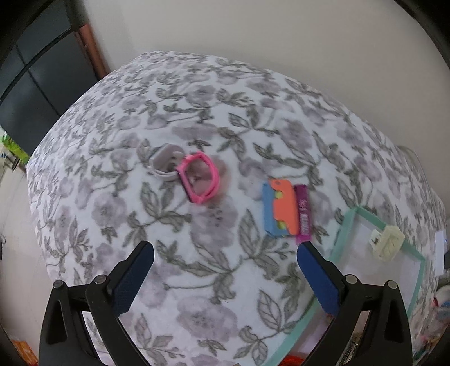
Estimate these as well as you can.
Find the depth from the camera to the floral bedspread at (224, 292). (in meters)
Roughly 0.178 m from the viewpoint.
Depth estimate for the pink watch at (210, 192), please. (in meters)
About 0.218 m from the camera.
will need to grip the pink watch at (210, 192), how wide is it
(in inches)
Something like 2.0 in.
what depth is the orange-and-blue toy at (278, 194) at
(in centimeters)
The orange-and-blue toy at (278, 194) sits about 20.3 cm away.
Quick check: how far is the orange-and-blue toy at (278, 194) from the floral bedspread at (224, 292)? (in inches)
5.3 in or so.
